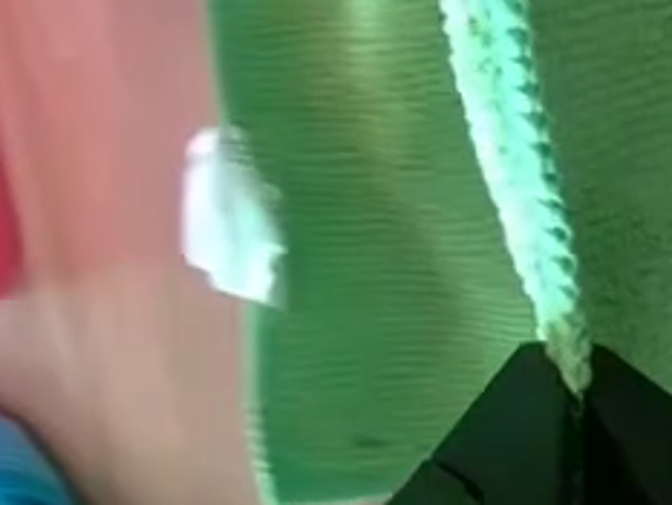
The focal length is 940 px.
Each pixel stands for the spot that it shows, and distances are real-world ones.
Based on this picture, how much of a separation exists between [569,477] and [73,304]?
158 millimetres

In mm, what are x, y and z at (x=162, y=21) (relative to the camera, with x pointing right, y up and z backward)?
(-31, 43, -181)

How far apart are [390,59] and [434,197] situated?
0.024 meters

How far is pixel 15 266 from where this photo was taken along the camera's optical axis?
0.221 meters

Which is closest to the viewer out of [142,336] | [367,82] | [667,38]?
[667,38]

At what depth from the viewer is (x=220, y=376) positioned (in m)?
0.202

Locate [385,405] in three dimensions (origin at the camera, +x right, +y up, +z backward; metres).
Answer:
(0.010, -0.028, -0.173)

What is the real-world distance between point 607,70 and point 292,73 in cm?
5.8

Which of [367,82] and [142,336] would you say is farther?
[142,336]

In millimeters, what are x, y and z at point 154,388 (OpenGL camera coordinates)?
(-38, -29, -213)

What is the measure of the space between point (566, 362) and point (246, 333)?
10.8 cm

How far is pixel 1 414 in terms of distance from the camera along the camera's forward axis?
0.792 ft

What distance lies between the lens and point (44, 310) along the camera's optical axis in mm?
222

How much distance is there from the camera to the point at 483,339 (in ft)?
0.530

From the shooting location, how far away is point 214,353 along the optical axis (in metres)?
0.200

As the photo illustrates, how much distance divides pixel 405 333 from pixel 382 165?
3.0cm

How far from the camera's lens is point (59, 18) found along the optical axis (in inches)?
7.59

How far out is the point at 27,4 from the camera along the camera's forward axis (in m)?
0.196

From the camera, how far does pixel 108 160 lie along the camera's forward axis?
19.8 centimetres

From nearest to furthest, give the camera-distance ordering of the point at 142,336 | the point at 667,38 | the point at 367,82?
the point at 667,38
the point at 367,82
the point at 142,336
